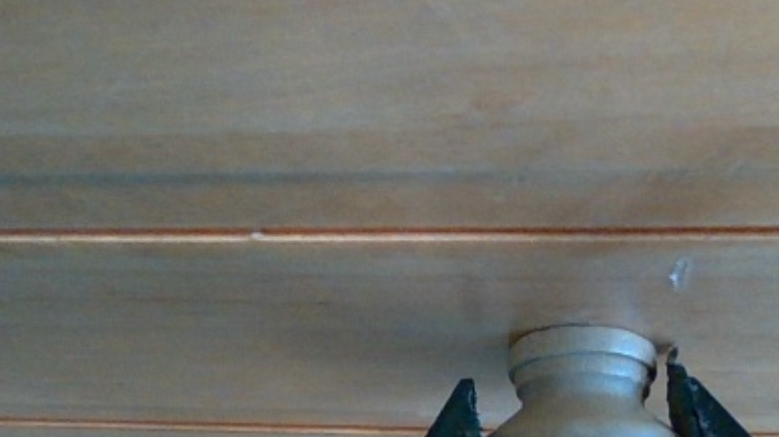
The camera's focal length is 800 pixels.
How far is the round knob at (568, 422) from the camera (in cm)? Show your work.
Real size ≈ 1.7 cm
Edges: (507, 422), (659, 422)
Apparent size = 659 - 507 = 152 px
Depth = focal length × real size / apparent size = 800 × 1.7 / 152 = 8.9 cm
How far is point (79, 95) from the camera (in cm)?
6.4
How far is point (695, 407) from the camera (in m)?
0.086
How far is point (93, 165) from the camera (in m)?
0.068
